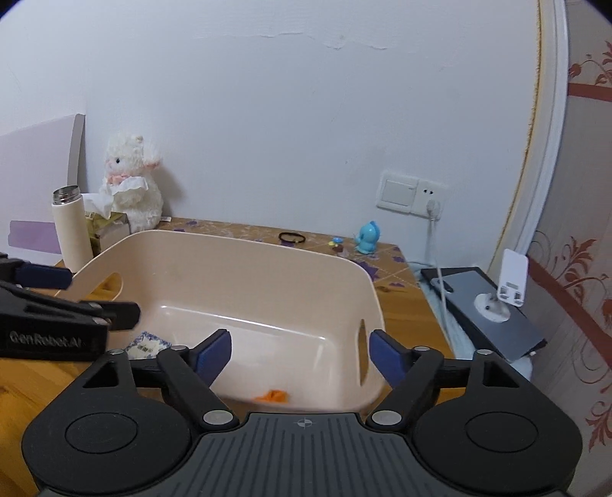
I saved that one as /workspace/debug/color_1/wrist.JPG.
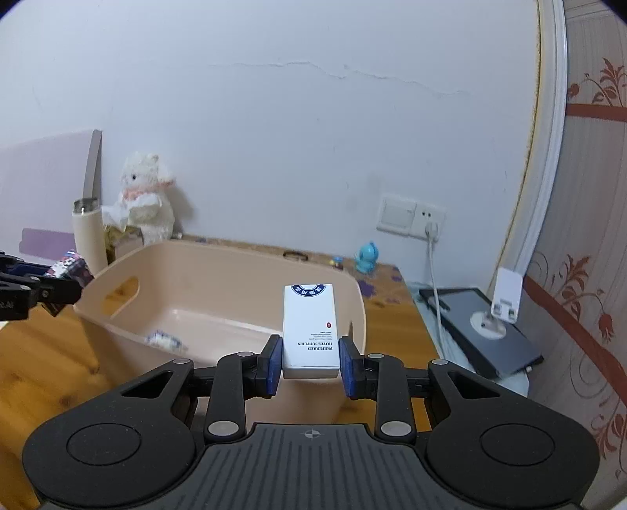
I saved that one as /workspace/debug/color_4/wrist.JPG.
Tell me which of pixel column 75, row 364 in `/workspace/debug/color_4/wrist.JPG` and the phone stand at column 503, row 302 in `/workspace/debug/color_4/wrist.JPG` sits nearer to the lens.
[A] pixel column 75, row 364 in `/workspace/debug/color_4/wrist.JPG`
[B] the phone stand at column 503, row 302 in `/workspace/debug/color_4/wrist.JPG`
A
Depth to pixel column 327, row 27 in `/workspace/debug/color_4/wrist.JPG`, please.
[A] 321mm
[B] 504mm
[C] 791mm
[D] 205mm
B
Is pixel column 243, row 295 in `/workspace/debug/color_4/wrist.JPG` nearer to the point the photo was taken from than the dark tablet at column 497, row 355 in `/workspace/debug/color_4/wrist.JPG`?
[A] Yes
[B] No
A
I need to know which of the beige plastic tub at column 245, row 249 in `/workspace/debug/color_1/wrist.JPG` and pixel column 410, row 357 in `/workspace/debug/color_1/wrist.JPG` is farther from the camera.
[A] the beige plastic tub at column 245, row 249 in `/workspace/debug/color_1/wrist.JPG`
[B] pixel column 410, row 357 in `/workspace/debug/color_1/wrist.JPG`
A
